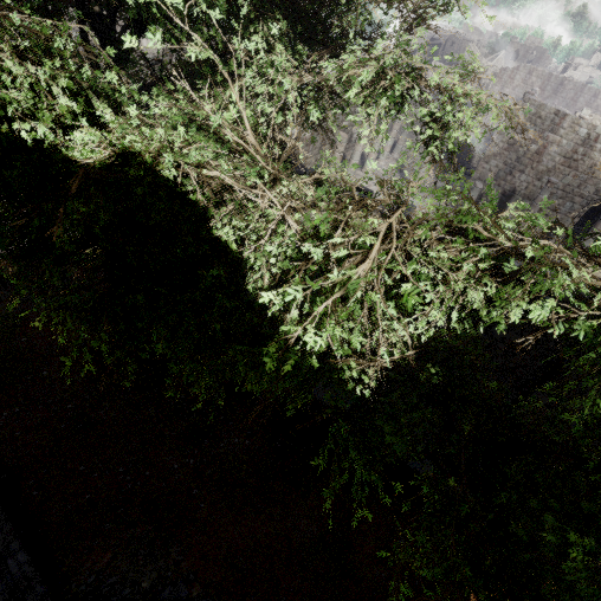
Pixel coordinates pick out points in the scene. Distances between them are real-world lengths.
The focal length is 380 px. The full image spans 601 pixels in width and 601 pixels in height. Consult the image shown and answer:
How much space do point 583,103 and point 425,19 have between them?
226 feet

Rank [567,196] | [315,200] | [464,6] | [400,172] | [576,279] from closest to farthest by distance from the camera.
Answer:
1. [576,279]
2. [315,200]
3. [464,6]
4. [567,196]
5. [400,172]

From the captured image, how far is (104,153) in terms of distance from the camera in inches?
168

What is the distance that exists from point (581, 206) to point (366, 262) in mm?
27738

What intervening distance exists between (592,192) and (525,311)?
65.8 ft

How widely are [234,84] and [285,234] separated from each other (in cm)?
327

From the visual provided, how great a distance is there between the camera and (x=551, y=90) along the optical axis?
5998 centimetres

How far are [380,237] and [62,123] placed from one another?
446cm

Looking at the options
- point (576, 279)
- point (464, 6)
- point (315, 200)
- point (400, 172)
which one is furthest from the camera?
point (400, 172)

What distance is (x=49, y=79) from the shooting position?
15.7 feet

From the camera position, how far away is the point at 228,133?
375 centimetres

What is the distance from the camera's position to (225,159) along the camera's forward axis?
4.32 meters

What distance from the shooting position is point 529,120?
22814 mm

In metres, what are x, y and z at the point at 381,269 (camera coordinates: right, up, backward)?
(0.57, 0.21, -2.63)

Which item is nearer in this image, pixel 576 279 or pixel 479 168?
pixel 576 279

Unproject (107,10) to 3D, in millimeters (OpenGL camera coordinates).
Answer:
(-3489, 5234, -7305)

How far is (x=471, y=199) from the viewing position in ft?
9.96

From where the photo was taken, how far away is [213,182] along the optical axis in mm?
3789

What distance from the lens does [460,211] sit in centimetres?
318

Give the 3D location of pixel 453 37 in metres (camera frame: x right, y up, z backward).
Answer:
(28.55, 48.65, -73.03)

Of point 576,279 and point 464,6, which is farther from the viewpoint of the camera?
point 464,6

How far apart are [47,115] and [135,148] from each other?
55.5 inches
